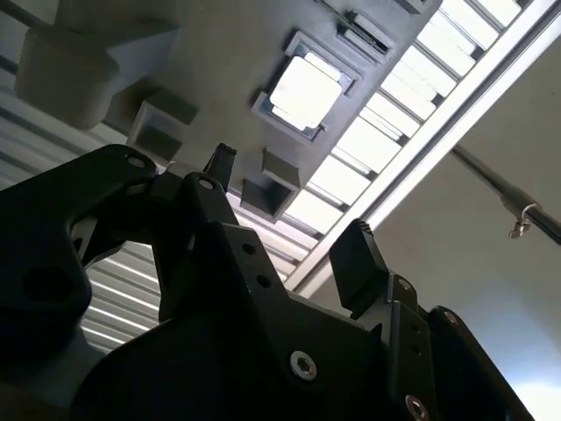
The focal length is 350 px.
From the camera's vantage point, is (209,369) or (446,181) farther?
(446,181)

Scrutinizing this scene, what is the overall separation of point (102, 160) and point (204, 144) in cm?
19.5

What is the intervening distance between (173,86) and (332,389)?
0.25 m

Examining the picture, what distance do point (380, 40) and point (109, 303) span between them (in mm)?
375

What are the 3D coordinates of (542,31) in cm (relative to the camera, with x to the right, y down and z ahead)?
(18.9, -12.9, 24.7)

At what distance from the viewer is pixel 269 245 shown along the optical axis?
349mm

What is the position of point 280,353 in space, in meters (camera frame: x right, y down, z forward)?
(0.000, 0.026, 0.062)

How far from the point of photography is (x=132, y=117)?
27.5cm

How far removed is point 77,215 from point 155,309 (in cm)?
35.4

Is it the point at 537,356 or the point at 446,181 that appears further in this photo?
the point at 537,356

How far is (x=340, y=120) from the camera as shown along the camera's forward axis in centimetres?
27.4

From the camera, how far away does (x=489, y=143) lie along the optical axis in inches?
45.31

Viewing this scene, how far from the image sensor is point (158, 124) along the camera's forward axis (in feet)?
0.90

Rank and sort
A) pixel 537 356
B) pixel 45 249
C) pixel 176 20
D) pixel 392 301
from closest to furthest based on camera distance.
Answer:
1. pixel 45 249
2. pixel 392 301
3. pixel 176 20
4. pixel 537 356

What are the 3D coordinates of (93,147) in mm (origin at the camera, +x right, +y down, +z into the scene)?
(-158, -53, 292)

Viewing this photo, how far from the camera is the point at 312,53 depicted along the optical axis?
240 millimetres

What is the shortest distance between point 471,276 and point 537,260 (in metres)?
0.28

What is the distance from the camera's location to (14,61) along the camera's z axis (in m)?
0.26

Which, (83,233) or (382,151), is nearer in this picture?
(83,233)

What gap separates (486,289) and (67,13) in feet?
5.83

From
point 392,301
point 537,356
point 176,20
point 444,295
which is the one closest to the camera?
point 392,301

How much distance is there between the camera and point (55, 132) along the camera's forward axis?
0.28 meters

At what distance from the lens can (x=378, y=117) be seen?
283 millimetres
